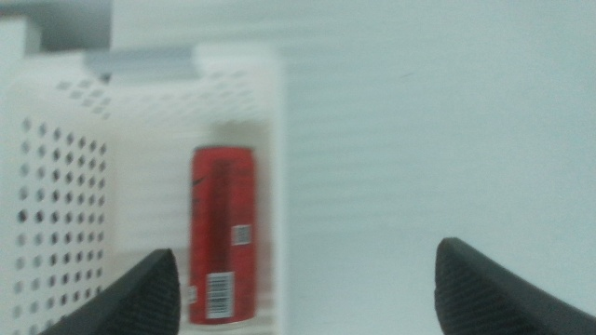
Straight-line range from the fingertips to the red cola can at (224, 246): 19.8 cm.
